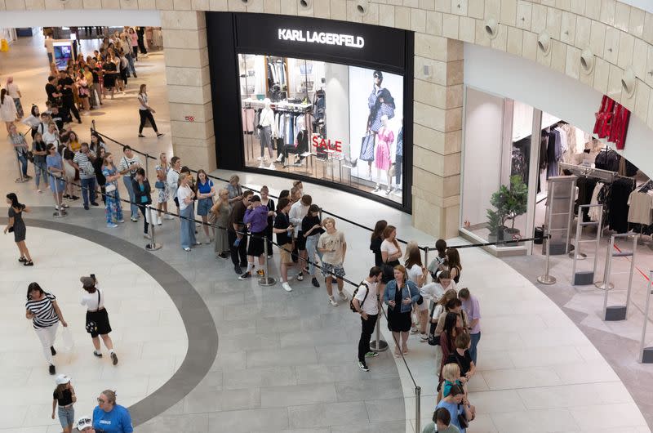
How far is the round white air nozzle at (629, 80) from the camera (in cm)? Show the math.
Endpoints: (628, 67), (628, 97)
Physical size: about 34.6 cm
Size in pixels = 97 - 67 = 30 px
Focal length: about 820 px
Depth = focal length * physical size / size in pixels = 820 * 34.6 / 30 = 945.7 cm
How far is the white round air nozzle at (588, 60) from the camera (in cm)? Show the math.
Endpoints: (588, 48), (587, 73)
Physical size: about 32.0 cm
Size in pixels = sqrt((588 - 587)^2 + (73 - 48)^2) = 25 px
Depth = focal length * physical size / size in pixels = 820 * 32.0 / 25 = 1049.6 cm
